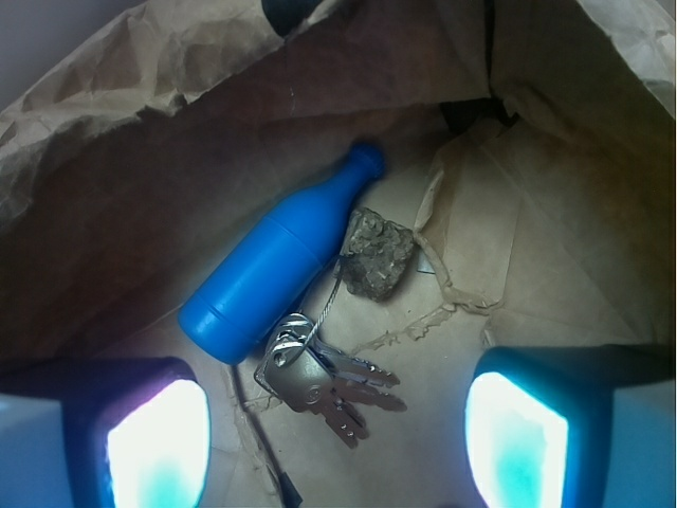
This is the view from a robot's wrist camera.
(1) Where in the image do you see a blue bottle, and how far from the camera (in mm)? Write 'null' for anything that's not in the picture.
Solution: column 278, row 261, 136 mm
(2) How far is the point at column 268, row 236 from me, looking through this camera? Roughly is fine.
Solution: 138 mm
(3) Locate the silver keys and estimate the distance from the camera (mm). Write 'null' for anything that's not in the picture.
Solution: column 323, row 376, 143 mm
